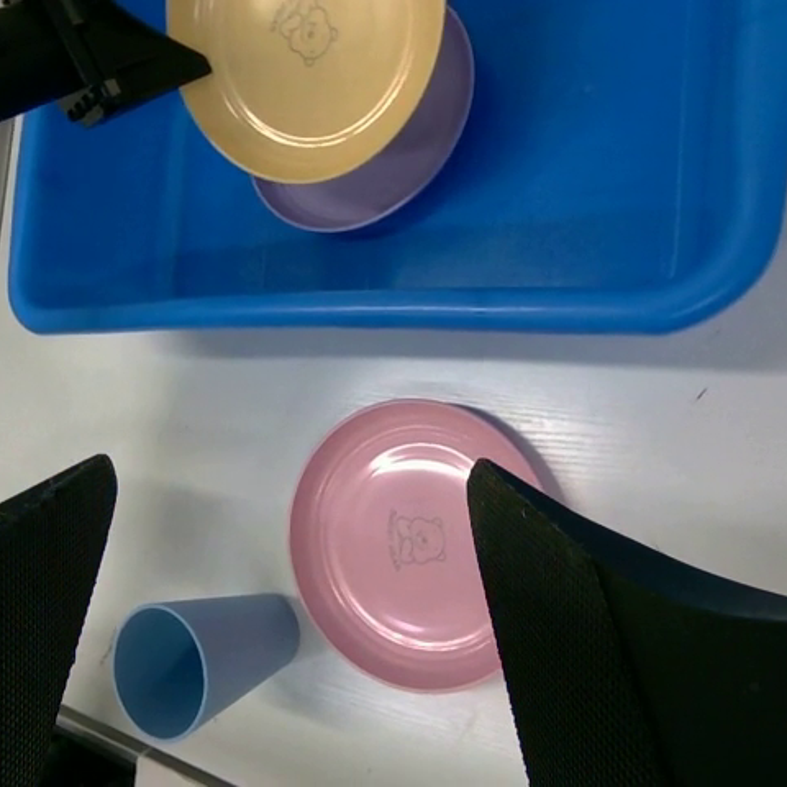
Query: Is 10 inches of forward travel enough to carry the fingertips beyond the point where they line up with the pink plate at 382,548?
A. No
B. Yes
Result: B.
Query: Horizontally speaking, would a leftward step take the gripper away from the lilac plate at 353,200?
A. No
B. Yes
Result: B.
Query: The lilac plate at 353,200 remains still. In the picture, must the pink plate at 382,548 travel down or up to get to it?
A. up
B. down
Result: A.
